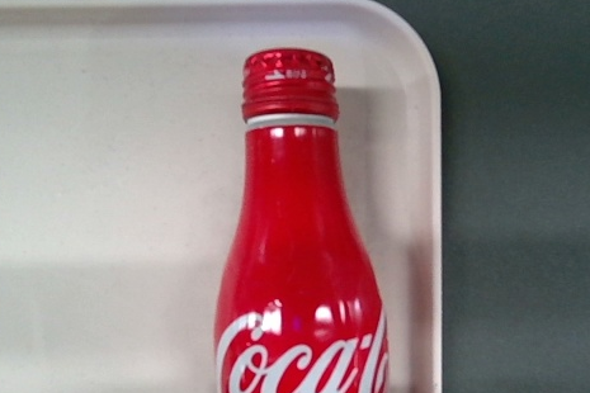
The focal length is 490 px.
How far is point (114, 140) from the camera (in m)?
0.176
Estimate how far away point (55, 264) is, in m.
0.178
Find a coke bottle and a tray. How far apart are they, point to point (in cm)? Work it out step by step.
Coke bottle: pixel (302, 340), depth: about 12.8 cm
Tray: pixel (81, 131), depth: about 17.5 cm
Offset across the image: about 10.6 cm
Depth offset = 17.5 - 12.8 = 4.7 cm
Distance = sqrt(offset across the image^2 + depth offset^2) = sqrt(10.6^2 + 4.7^2) = 11.6 cm
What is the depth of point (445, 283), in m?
0.187
